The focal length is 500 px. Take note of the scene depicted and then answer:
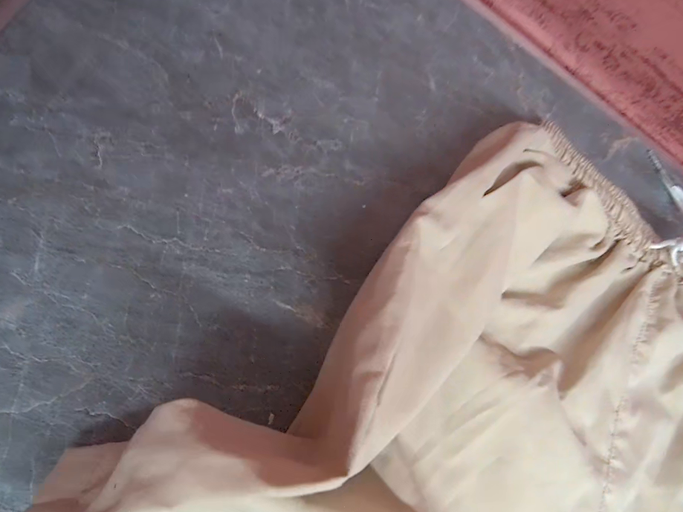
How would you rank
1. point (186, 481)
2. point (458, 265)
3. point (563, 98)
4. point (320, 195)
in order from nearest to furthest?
1. point (186, 481)
2. point (458, 265)
3. point (320, 195)
4. point (563, 98)

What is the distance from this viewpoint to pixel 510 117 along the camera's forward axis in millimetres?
433

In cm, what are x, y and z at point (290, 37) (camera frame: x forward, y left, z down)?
(38.0, 3.6, -14.5)

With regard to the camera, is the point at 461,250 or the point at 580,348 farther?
the point at 580,348

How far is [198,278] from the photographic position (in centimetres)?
30.6

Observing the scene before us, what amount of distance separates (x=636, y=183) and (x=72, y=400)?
0.479 m

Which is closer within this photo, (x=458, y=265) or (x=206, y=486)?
(x=206, y=486)

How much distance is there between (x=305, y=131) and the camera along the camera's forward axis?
361 millimetres

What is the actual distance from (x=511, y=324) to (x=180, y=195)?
24.1 centimetres

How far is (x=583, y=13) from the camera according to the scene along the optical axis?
1.486 feet

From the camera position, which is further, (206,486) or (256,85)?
(256,85)

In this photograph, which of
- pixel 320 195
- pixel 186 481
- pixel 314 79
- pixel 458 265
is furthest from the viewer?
pixel 314 79

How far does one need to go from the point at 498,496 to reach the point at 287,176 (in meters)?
0.246

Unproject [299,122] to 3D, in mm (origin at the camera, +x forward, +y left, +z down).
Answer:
(361, 29, -85)

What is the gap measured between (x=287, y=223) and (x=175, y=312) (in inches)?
3.50

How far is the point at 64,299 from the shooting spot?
0.914 ft

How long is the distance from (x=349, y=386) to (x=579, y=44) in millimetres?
397

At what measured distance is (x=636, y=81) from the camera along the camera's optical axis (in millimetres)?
476

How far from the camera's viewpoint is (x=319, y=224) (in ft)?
1.126

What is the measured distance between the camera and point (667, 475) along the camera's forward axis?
361 millimetres

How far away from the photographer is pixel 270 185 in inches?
13.38

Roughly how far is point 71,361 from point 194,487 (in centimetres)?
12.3

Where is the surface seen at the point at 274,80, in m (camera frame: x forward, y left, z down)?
(0.364, 0.046, -0.112)
